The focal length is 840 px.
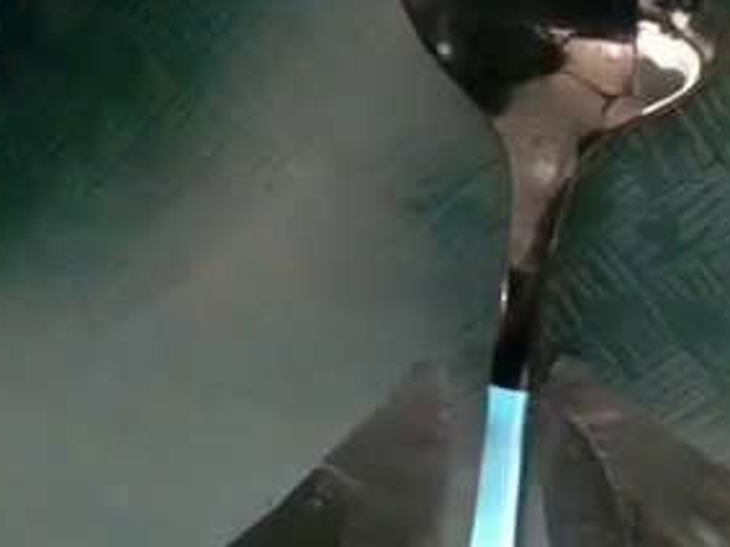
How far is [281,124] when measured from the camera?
0.118m

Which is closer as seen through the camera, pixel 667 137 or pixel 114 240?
pixel 667 137

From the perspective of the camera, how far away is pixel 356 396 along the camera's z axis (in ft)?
0.416

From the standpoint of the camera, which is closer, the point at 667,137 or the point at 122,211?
the point at 667,137

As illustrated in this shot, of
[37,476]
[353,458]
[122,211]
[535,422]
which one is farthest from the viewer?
[37,476]

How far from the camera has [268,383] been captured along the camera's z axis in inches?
5.28

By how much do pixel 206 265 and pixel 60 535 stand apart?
0.070 meters

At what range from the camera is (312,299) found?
0.126 m

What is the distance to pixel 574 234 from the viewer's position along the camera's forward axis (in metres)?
0.101

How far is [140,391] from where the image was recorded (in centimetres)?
14.5

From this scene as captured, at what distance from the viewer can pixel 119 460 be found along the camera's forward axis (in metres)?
0.153

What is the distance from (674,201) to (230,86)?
63 mm

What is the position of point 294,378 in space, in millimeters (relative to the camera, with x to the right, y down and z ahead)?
(-11, 16, 132)

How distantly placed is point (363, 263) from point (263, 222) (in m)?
0.017

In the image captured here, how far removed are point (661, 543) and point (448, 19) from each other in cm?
5.8

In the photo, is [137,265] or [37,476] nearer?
[137,265]

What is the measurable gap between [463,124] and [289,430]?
5.8cm

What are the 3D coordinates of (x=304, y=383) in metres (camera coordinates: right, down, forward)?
(-0.009, 0.017, 0.131)

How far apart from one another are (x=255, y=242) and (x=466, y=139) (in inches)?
1.46

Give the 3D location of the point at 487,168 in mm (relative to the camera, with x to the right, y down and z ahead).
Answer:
(16, -14, 107)

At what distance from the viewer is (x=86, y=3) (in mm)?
122

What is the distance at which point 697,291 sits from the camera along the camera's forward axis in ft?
0.330

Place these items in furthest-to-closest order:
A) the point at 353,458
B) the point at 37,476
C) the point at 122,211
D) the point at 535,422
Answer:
the point at 37,476 > the point at 122,211 > the point at 535,422 > the point at 353,458
